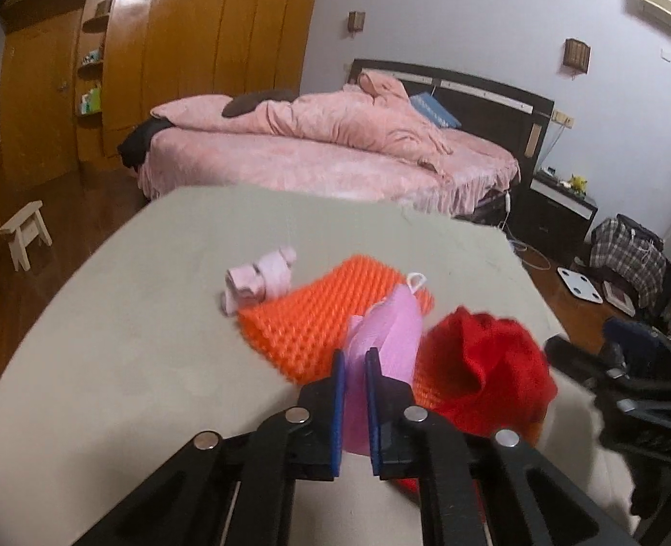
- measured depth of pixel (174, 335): 20.7 centimeters
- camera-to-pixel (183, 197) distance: 42.2 centimeters
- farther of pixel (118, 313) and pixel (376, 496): pixel (118, 313)
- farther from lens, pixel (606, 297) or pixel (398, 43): pixel (398, 43)
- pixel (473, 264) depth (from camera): 35.1 centimeters
